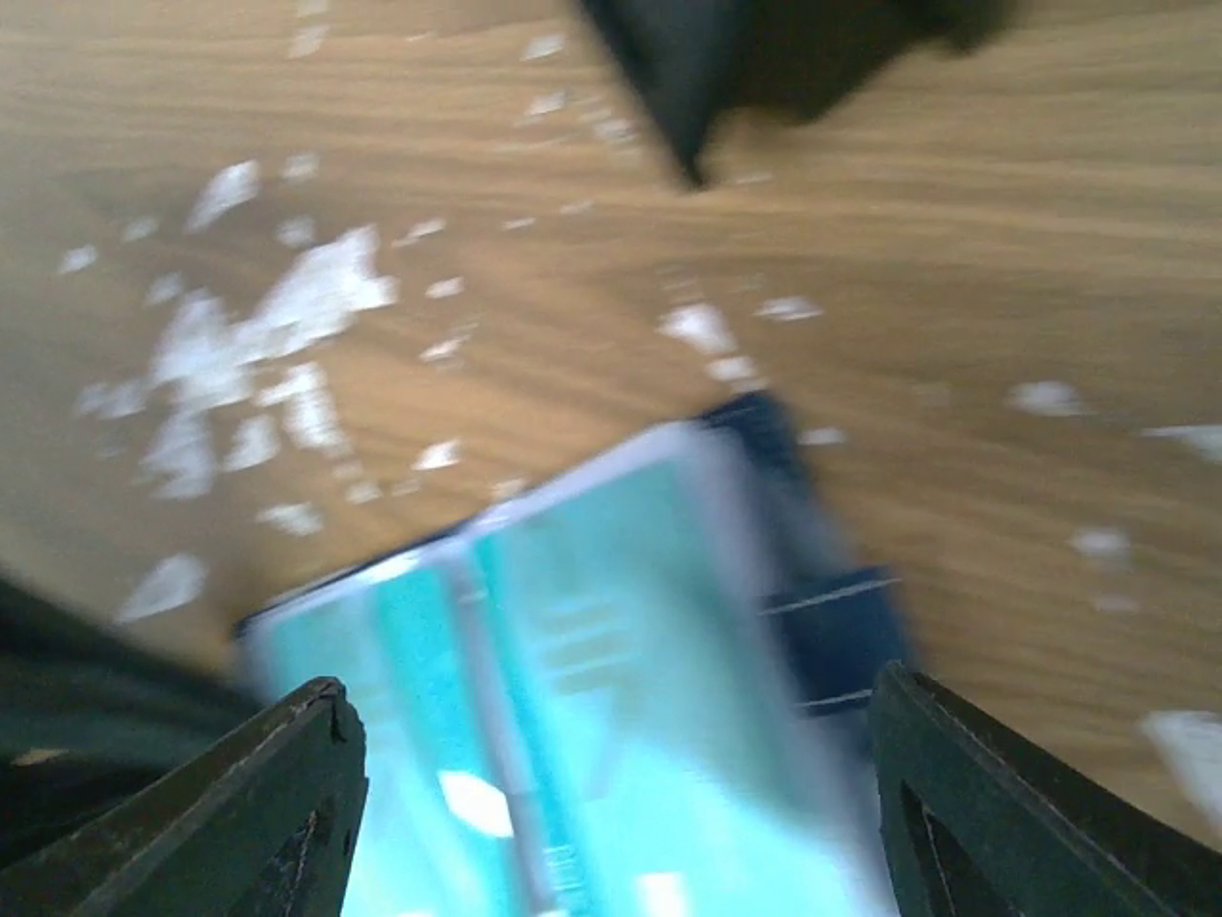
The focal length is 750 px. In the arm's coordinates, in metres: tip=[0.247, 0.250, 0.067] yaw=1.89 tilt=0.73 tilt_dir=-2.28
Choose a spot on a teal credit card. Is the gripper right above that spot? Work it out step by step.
Teal credit card: pixel (676, 812)
Going straight down, the gripper lands at: (709, 678)
Gap right in the image ≈ -0.008 m
Gap up in the image ≈ -0.025 m
Image right, in the arm's axes = (cos(yaw), sin(yaw)) = (cos(1.89), sin(1.89)) = (-0.314, 0.949)
Image up, in the arm's axes = (-sin(yaw), cos(yaw)) = (-0.949, -0.314)
Move = gap right · image right + gap up · image up = -0.008 · (-0.314, 0.949) + (-0.025) · (-0.949, -0.314) = (0.026, 0.000) m
Goal = tip + move = (0.247, 0.250) + (0.026, 0.000) = (0.273, 0.250) m
Distance to move = √(0.026² + 0.000²) = 0.026 m
Lined up (within 0.02 m)? 0.026 ≥ 0.02, so no
